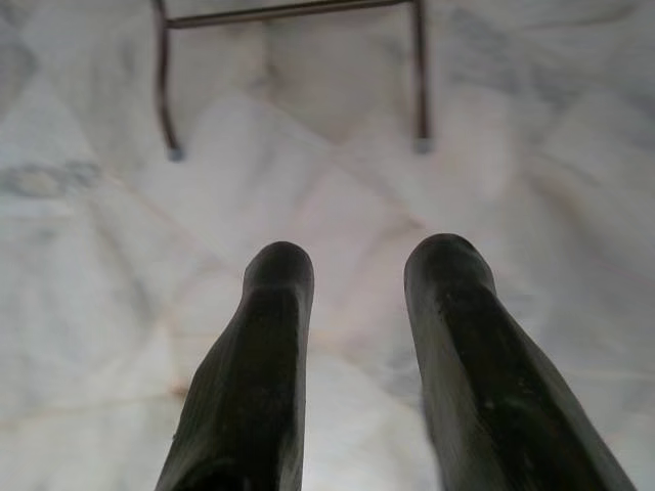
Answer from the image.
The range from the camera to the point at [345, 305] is 26.0 inches.
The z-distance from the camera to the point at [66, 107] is 34.3 inches.
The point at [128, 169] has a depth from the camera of 32.0 inches.
